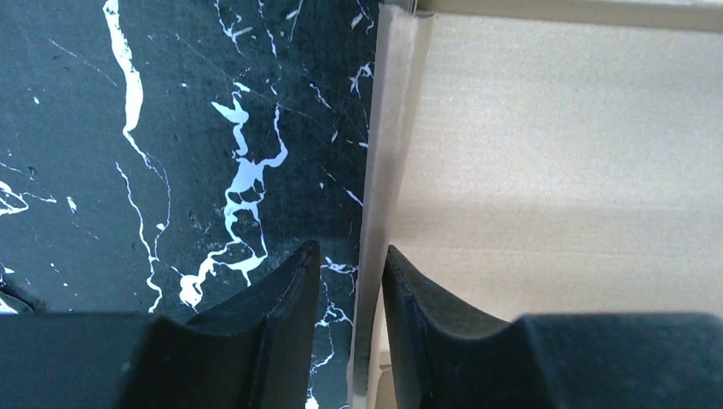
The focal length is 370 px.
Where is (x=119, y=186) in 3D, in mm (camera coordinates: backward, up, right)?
(-152, 9, -98)

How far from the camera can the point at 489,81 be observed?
0.13 metres

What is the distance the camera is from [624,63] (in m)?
0.13

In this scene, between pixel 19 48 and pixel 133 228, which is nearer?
pixel 19 48

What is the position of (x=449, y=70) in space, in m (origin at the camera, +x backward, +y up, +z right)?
(-0.130, 0.049, 0.034)

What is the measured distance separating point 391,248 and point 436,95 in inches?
2.28

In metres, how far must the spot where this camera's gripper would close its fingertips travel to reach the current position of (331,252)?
0.02

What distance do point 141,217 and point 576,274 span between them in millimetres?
204

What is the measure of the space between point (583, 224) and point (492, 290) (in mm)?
51

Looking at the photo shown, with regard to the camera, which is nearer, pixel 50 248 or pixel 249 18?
pixel 249 18

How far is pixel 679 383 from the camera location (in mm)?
30

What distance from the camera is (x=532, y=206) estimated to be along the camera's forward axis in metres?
0.16

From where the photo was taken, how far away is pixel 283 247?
0.554 ft

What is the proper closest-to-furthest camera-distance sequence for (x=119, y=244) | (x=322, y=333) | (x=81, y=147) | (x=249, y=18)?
(x=249, y=18), (x=81, y=147), (x=119, y=244), (x=322, y=333)

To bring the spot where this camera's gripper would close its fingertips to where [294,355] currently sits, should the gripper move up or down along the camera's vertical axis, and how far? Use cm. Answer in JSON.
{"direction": "down", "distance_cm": 2.0}

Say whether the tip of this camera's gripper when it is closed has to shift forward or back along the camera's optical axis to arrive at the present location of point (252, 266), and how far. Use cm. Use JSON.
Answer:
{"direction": "forward", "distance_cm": 2.5}

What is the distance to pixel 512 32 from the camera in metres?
0.12

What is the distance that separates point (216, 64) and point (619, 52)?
0.14 meters

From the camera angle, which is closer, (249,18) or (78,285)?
(249,18)

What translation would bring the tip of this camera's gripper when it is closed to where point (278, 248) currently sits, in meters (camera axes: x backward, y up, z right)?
(-0.020, -0.001, -0.033)

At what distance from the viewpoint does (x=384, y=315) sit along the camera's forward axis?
0.614ft

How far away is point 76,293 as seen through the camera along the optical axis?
18.2cm

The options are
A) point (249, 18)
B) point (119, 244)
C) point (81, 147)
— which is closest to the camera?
point (249, 18)

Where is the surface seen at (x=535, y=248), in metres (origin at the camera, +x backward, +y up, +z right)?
(-0.169, -0.019, 0.083)

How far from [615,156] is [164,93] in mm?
176

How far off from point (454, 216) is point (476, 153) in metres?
0.03

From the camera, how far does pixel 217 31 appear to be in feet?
0.41
